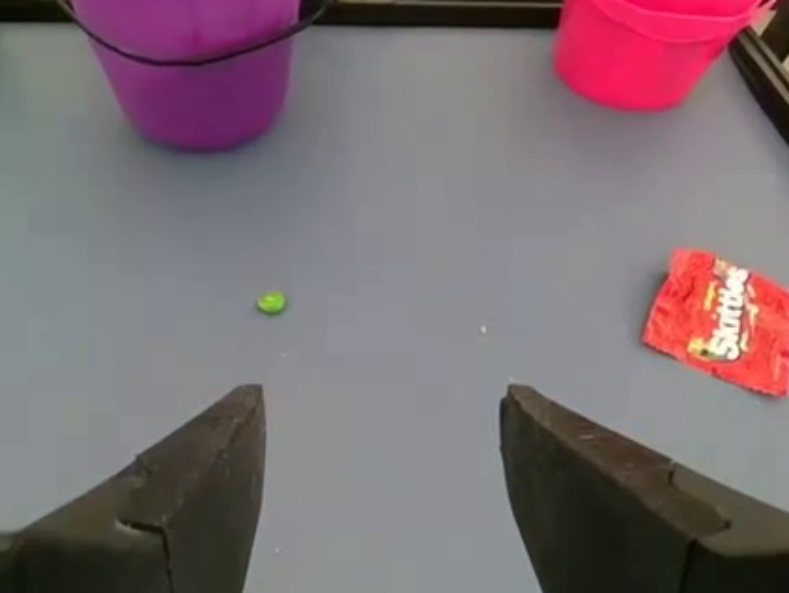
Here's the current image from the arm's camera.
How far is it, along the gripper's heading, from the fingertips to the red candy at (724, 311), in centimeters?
21.8 centimeters
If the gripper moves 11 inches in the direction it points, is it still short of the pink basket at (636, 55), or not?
yes
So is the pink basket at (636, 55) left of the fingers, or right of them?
right
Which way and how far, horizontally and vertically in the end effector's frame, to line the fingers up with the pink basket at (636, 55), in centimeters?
right by 20.5 centimeters, up by 7.1 centimeters
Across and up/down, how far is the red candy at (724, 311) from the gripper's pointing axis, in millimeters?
right by 210 millimeters, down by 66 millimeters
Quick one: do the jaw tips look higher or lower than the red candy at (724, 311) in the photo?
lower
